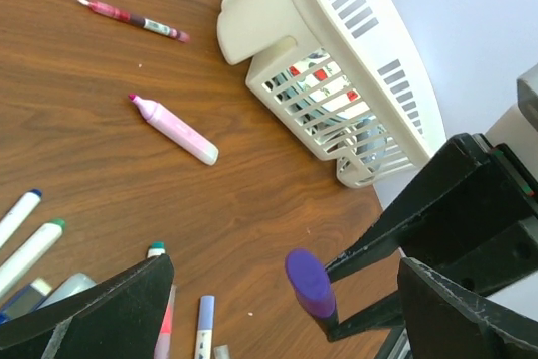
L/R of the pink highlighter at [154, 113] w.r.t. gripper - left
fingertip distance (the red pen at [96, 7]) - 34.8 centimetres
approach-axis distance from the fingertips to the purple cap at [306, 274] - 0.9 centimetres
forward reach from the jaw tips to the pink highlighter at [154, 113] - 22.4 centimetres
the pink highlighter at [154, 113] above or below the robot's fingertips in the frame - above
